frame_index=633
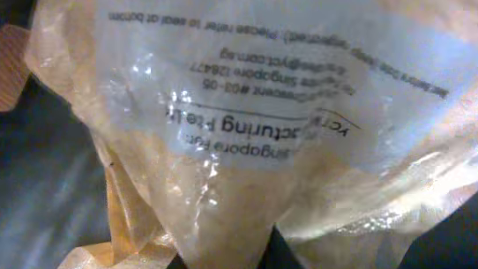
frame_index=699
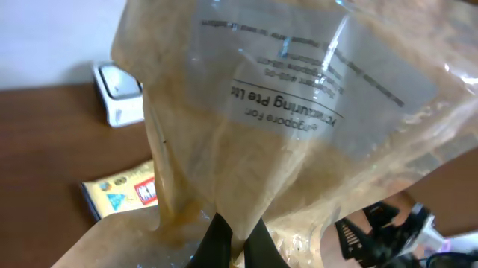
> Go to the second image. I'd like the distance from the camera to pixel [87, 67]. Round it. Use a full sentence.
Relative to the camera, pixel [87, 67] sits at a depth of 54 cm.
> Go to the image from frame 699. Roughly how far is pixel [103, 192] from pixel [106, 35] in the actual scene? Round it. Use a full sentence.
Pixel [103, 192] and pixel [106, 35] are 32 cm apart.
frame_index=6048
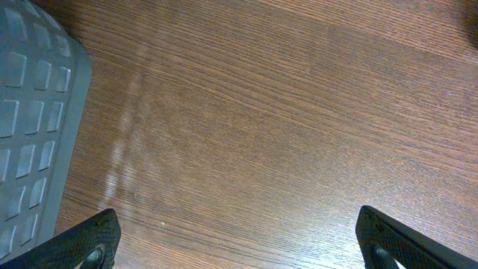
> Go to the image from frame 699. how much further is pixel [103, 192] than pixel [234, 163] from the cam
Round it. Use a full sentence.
The offset in depth of pixel [103, 192] relative to pixel [234, 163] is 32 cm.
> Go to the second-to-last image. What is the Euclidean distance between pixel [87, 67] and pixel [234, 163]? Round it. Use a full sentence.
Measured point to point, pixel [87, 67] and pixel [234, 163] are 58 cm apart.
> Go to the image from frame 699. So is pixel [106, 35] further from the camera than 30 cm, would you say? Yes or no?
Yes.
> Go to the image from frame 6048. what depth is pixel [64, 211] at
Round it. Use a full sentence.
The distance between the lens and pixel [64, 211] is 28 cm.
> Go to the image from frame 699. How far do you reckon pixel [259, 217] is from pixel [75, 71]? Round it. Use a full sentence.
Going straight from pixel [259, 217] to pixel [75, 71] covers 60 cm.
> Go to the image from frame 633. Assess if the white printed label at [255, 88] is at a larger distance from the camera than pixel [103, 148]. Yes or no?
No.
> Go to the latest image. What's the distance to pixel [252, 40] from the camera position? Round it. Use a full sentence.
The distance between the lens and pixel [252, 40] is 25 cm.
